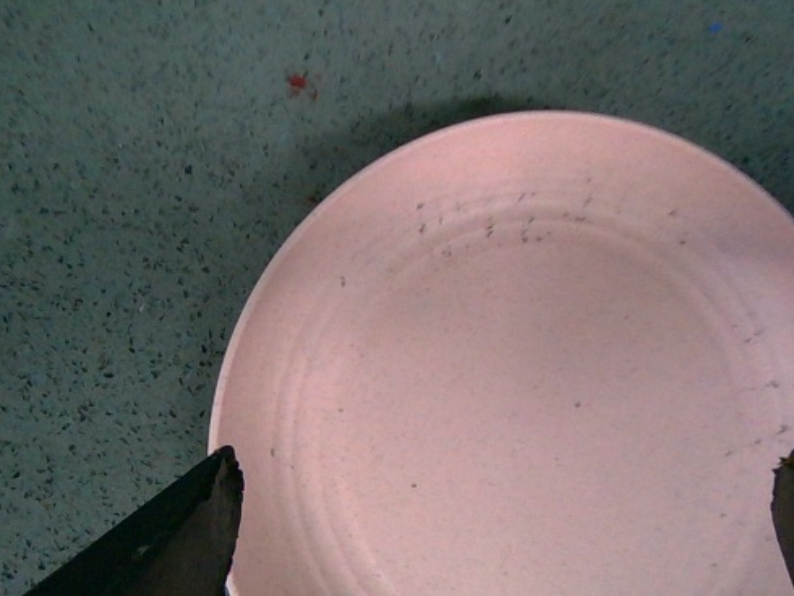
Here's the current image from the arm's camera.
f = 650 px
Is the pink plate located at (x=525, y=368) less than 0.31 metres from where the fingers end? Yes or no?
yes
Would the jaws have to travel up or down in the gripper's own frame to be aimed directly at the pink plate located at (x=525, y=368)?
down
